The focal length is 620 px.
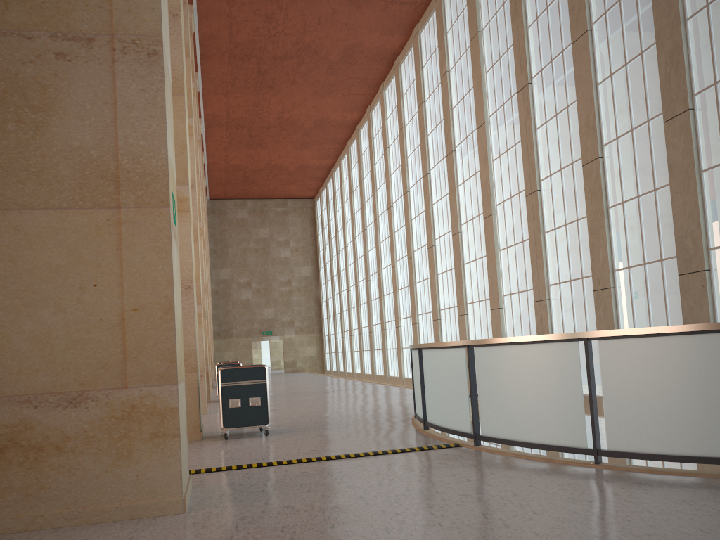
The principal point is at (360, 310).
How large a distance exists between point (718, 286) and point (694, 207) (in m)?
1.79

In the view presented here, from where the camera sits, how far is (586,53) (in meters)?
16.9

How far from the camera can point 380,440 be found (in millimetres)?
11719

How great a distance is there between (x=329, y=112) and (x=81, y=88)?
3506cm

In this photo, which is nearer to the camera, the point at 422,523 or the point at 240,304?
the point at 422,523

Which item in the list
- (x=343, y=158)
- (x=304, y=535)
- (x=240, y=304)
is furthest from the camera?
(x=240, y=304)

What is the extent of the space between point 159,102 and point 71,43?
1181 mm

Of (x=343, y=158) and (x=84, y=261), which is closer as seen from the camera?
(x=84, y=261)

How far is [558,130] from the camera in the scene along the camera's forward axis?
18681 millimetres

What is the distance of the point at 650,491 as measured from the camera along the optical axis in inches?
264

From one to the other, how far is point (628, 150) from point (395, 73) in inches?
826

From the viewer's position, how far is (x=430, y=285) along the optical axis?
1184 inches

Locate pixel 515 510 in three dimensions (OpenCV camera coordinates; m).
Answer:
(1.58, 2.02, 6.30)

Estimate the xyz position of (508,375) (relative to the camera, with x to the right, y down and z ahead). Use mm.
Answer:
(2264, 990, 9472)

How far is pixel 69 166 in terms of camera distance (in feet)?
23.3

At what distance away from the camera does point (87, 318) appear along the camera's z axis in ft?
23.1

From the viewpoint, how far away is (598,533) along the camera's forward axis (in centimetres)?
539

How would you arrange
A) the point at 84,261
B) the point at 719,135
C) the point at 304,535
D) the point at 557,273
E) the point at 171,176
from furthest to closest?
the point at 557,273
the point at 719,135
the point at 171,176
the point at 84,261
the point at 304,535

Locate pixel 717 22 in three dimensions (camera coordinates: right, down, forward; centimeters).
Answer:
(732, -589, 1274)

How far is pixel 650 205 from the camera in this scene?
1495 cm

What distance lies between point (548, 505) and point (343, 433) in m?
7.10

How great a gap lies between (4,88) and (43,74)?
1.47 ft

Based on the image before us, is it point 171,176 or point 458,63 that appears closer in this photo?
point 171,176
